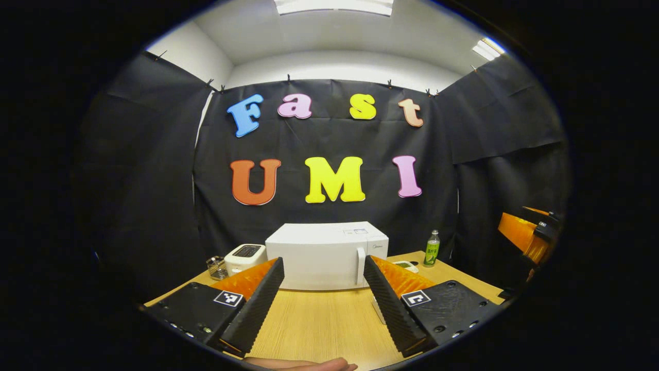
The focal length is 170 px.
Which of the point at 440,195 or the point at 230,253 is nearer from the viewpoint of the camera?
the point at 230,253

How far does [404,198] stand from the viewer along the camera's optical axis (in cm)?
87.3

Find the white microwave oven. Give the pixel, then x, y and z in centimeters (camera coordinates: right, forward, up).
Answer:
[326,256], at (-0.4, 45.9, -23.2)

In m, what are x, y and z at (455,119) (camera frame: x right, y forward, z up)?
(0.907, 0.808, 0.558)

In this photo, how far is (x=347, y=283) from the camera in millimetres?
467

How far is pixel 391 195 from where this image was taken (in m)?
0.875

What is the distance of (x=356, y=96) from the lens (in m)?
0.921

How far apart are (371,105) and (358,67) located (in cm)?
47.3

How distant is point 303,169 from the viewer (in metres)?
0.881

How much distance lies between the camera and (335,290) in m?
0.477

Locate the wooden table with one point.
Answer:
(319, 324)

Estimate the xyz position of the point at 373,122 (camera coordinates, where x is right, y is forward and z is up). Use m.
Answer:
(0.284, 0.923, 0.466)

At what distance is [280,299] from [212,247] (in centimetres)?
65.0

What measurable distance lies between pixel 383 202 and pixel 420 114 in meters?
0.780

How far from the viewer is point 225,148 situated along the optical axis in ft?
2.646

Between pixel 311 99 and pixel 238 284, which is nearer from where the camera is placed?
pixel 238 284

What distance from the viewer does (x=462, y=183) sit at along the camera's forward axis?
2.735 feet

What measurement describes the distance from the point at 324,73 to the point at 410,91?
66.2 cm

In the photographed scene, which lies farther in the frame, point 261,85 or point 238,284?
point 261,85
